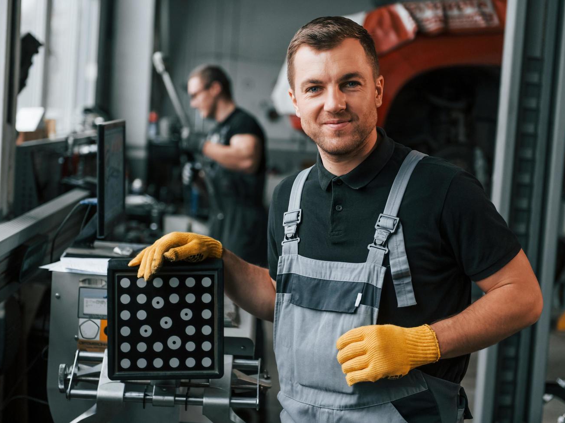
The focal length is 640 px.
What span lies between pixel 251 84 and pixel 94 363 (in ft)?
22.0

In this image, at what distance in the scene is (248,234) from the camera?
370 centimetres

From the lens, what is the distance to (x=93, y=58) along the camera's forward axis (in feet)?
18.3

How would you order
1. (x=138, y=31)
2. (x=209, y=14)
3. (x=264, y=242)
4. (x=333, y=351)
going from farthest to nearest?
(x=209, y=14), (x=138, y=31), (x=264, y=242), (x=333, y=351)

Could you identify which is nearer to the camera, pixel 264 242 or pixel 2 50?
pixel 2 50

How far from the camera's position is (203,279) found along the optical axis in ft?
5.03

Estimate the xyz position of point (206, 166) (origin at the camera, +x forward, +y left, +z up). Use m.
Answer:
(3.95, 0.47, 0.28)

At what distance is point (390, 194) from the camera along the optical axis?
4.74 feet

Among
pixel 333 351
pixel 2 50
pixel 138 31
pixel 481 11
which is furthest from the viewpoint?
pixel 138 31

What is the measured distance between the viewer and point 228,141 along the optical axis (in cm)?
369

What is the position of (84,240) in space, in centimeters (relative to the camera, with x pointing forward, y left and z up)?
(210, 65, -9)

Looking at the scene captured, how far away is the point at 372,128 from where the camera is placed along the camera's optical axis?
152cm

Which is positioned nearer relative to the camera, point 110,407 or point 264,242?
point 110,407

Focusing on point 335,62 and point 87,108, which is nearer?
point 335,62

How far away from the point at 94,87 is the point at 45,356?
3.91 meters

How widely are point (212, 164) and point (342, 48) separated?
8.09 feet

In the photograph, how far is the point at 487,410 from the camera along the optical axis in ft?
9.19

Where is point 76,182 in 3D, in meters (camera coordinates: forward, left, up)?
(3.43, 1.11, 0.15)

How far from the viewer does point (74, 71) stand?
5144mm

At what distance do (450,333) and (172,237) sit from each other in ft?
2.19

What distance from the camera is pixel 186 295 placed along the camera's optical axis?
5.03ft

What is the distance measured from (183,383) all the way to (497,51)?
3791mm

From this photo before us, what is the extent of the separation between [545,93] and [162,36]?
5741 millimetres
